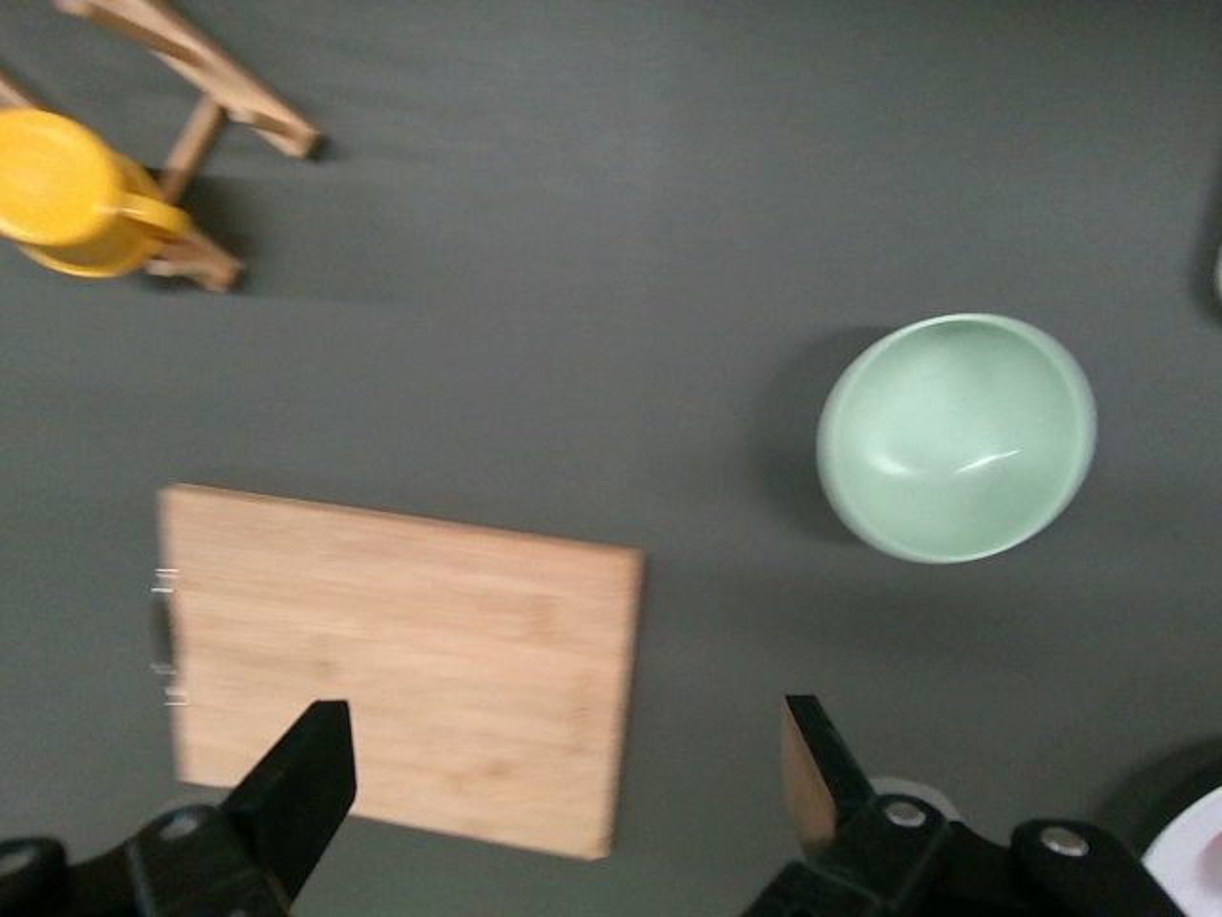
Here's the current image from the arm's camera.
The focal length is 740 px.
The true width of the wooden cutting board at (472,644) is 13.2 inches.
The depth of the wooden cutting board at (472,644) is 19.9 inches.
